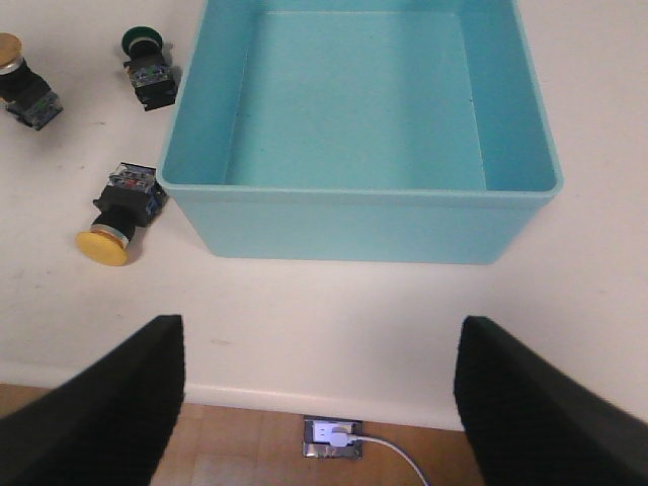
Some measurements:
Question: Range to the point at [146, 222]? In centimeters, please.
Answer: 39.3

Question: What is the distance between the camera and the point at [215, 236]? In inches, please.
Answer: 13.8

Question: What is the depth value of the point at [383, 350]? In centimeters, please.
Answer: 34.4

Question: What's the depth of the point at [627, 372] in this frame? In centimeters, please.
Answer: 33.3

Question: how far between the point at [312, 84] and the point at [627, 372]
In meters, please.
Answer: 0.344

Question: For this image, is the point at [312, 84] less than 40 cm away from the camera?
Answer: no

